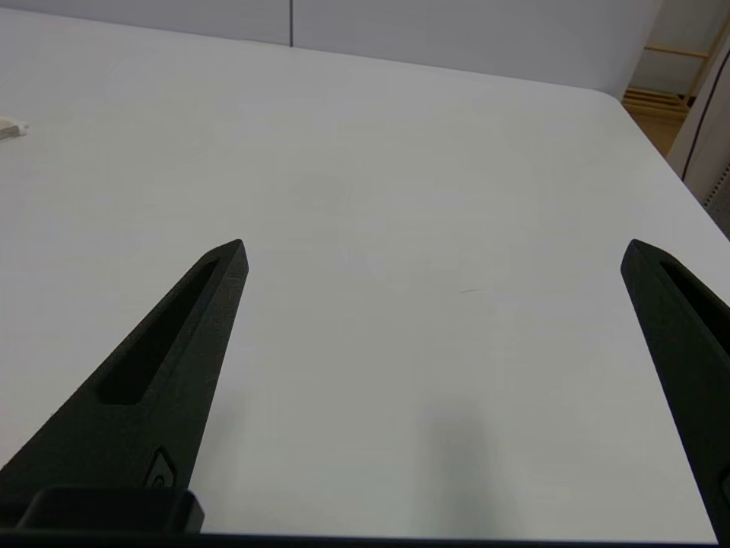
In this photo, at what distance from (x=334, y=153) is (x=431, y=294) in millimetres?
176

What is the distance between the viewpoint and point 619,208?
371 mm

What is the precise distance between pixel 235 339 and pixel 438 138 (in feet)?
0.924

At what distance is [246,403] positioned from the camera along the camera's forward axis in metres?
0.217

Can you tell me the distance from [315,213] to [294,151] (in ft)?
0.300

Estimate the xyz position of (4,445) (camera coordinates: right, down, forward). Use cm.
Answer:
(-13.9, 6.6, 19.5)

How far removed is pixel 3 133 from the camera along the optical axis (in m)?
0.377

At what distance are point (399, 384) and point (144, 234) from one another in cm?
18.3

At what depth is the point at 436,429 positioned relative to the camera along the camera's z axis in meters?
0.213

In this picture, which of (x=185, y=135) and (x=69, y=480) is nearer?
(x=69, y=480)

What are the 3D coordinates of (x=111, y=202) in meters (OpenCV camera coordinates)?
(-0.164, -0.046, 0.325)

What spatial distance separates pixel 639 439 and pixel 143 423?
215mm

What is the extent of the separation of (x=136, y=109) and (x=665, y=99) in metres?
2.795

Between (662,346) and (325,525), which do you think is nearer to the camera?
(662,346)

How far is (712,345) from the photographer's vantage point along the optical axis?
8.8 cm

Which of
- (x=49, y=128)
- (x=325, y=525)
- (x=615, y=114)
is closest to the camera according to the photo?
(x=325, y=525)

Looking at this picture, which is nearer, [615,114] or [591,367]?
[591,367]

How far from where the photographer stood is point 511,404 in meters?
0.226

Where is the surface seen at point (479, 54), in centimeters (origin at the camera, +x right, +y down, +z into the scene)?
(13.9, -26.6, 58.9)

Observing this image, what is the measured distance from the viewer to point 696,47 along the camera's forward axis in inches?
91.06

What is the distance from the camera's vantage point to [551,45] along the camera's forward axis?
0.573 m

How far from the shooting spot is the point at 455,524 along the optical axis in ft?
0.598

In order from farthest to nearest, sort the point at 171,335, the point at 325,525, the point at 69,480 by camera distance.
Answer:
the point at 325,525 → the point at 171,335 → the point at 69,480
